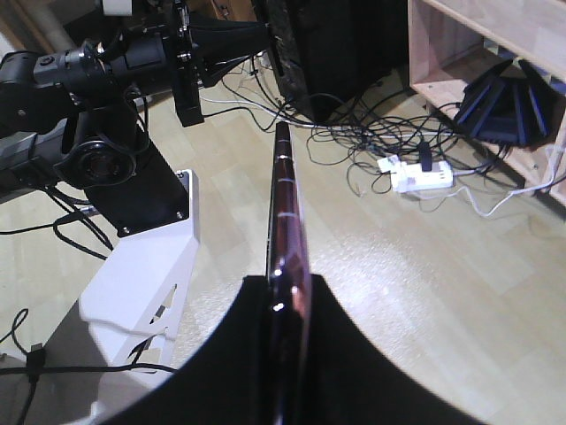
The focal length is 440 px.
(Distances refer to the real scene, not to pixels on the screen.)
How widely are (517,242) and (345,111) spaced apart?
0.771 meters

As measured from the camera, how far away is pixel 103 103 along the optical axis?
0.394 m

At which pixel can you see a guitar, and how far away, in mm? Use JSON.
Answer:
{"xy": [285, 196], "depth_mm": 138}

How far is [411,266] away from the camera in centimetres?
124.6

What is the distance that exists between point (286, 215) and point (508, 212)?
52.34 inches

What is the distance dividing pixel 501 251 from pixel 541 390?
36.7cm

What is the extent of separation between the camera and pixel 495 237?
124.7 centimetres

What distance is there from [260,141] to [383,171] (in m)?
0.501

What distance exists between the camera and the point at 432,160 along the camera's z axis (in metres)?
1.430

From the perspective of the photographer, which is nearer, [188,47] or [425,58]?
[188,47]

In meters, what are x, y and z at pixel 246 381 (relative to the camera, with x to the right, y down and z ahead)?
(-0.006, 0.028, 0.069)

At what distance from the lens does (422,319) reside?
45.22 inches

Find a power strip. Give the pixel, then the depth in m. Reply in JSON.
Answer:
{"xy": [424, 175], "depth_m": 1.397}

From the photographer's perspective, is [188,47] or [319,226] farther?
[319,226]

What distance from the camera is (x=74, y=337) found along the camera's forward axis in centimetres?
51.3

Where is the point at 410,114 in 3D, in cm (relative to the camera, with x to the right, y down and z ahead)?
(46.2, -31.3, 161.3)

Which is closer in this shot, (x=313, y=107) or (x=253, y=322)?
(x=253, y=322)

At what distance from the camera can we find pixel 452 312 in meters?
1.142

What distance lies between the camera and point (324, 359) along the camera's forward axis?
0.252 feet
